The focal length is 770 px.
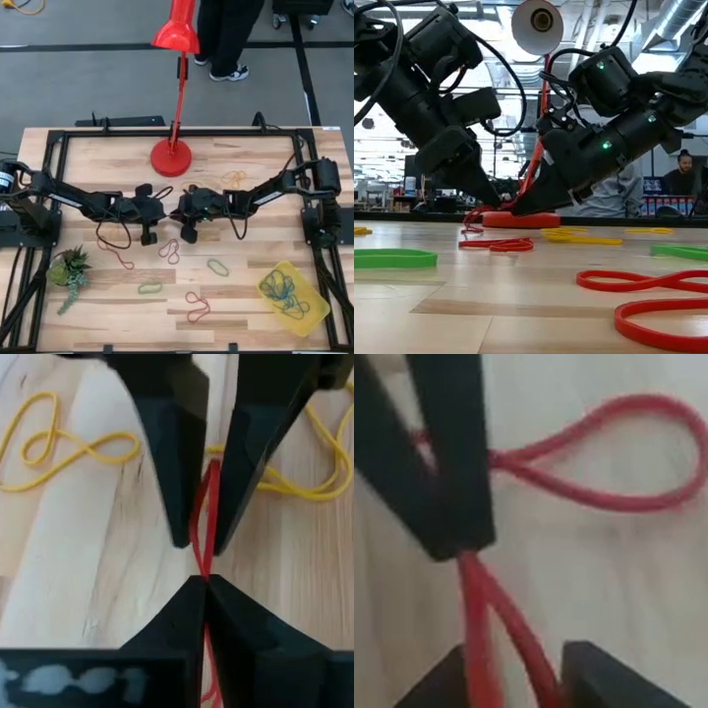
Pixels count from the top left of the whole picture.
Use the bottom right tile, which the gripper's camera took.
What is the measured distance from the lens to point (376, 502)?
165 mm

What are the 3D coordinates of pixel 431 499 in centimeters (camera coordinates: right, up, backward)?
(-1.4, 0.4, -10.6)

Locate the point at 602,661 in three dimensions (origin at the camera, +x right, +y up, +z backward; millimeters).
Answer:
(9, -17, -100)

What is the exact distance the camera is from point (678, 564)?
0.507 feet

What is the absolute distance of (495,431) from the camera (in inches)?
6.96

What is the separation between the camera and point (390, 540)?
0.159 metres

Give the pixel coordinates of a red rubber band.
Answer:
(611, 452)

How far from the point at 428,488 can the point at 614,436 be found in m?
0.078

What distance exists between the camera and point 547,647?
0.144 metres

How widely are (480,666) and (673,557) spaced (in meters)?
0.069

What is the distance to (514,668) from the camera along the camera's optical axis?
141mm

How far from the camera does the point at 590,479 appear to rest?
0.550 feet

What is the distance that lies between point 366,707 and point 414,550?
1.37 inches

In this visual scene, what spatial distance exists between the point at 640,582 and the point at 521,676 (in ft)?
0.099

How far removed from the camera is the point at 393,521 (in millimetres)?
162
